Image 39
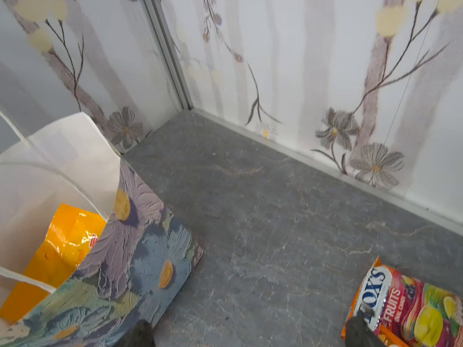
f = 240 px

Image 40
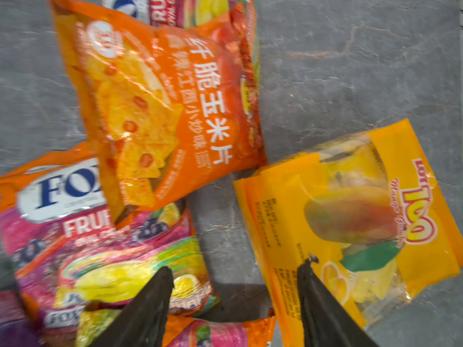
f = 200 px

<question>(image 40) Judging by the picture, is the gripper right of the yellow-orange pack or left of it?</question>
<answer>left</answer>
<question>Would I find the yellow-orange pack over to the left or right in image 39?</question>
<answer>left</answer>
